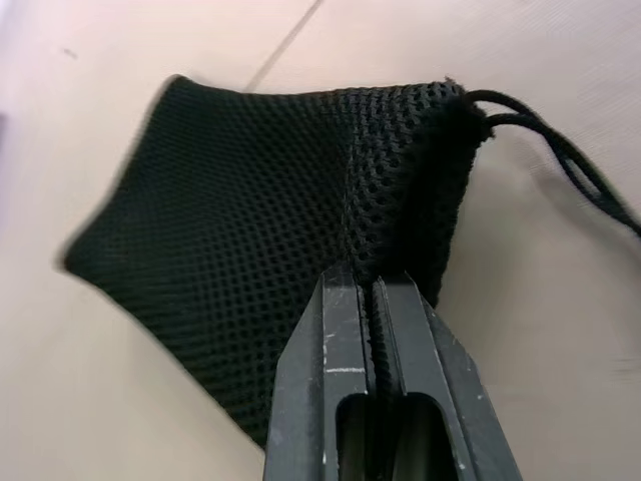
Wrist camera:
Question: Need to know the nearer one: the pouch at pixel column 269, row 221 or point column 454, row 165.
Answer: Point column 454, row 165

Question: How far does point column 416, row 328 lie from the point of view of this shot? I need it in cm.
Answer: 6.8 cm

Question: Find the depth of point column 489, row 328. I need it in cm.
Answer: 8.7 cm

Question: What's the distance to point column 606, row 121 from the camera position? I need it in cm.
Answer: 8.2 cm

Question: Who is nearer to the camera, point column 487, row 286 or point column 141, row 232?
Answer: Point column 487, row 286

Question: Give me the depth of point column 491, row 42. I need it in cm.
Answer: 9.6 cm

